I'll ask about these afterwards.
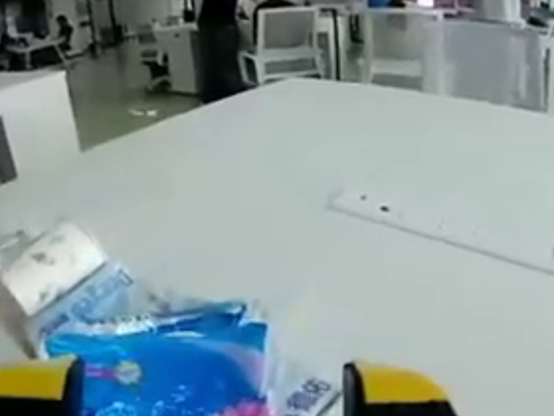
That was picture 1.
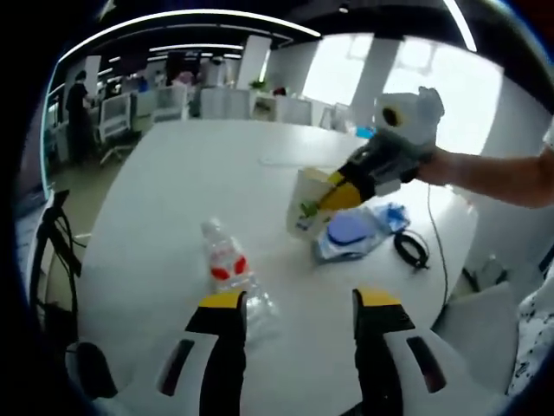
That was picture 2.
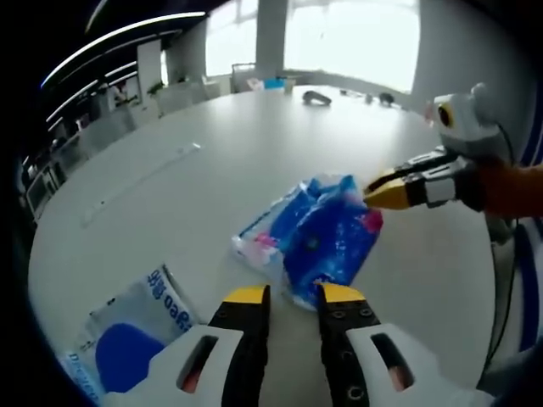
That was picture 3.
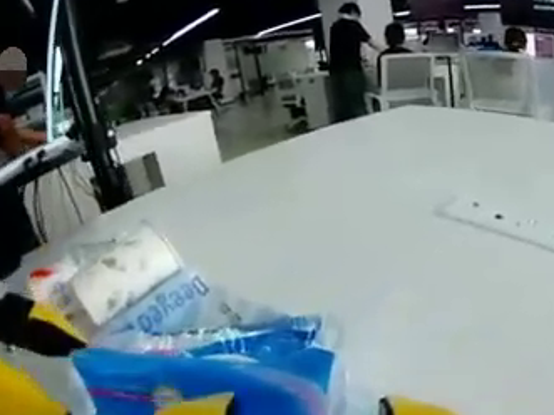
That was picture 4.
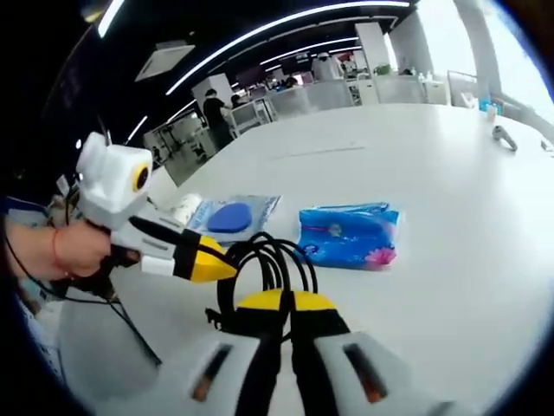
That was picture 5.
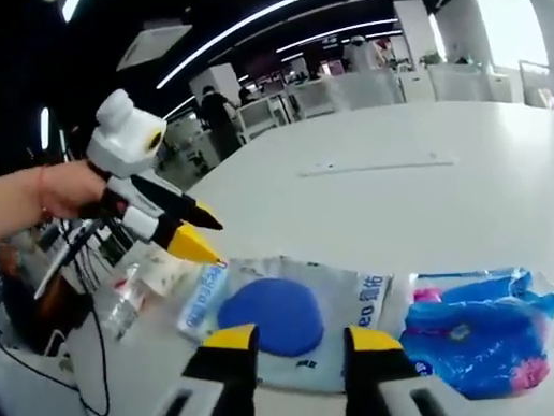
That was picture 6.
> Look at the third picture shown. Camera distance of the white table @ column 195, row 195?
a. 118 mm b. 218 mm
b
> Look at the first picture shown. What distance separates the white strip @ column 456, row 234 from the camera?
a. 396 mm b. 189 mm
a
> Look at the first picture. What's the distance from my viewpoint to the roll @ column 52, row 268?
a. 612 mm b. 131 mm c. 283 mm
c
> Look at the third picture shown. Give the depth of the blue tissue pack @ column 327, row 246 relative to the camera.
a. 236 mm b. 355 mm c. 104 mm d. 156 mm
d
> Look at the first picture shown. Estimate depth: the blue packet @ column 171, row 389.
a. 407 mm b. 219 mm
b
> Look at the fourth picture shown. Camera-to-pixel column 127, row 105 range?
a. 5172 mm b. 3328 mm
a
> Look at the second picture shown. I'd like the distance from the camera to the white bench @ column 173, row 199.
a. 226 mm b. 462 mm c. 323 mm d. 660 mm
c
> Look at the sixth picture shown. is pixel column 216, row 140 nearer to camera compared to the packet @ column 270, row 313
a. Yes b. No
b
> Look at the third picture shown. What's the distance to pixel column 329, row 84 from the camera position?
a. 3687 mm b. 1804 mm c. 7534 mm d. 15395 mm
b
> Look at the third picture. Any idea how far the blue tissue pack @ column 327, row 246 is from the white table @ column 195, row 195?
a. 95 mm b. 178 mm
b
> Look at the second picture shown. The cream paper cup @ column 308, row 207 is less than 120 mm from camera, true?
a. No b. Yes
a
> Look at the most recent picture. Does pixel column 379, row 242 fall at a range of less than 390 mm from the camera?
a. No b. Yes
b
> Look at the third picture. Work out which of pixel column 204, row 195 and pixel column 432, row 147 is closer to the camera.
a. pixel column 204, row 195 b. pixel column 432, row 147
a
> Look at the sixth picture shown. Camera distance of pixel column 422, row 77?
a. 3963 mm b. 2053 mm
b
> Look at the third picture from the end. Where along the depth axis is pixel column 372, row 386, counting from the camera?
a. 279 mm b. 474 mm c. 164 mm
c
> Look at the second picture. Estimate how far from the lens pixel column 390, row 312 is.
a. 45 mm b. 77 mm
b
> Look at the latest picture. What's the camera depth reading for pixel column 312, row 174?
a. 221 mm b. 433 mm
b
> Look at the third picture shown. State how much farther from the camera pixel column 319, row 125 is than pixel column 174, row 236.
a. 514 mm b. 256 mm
b
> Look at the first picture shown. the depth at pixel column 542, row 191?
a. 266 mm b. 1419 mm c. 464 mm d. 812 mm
c
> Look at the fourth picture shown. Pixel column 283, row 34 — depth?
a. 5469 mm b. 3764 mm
a
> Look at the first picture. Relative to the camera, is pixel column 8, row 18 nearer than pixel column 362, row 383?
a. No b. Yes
a
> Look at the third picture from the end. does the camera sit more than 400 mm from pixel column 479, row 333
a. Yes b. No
b
